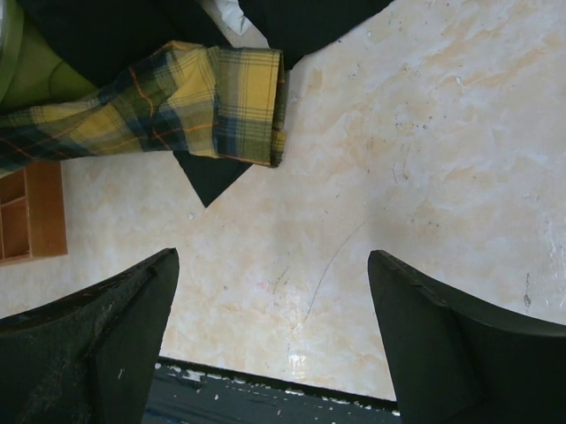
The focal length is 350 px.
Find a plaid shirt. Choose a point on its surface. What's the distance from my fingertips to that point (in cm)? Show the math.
Where the fingertips would meet: pixel (274, 262), depth ≈ 14.9 cm
Plaid shirt: pixel (197, 99), depth ≈ 33.5 cm
Forward = object depth − fingertip depth = 33.5 − 14.9 = 18.6 cm
Right of the fingertips ≈ -7.9 cm
Down from the fingertips ≈ -13.2 cm
Straight-line distance = √(forward² + right² + down²) = √(18.6² + (-7.9)² + (-13.2)²) = 24.1 cm
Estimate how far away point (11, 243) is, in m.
0.539
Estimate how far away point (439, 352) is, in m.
0.086
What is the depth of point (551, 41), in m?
0.228
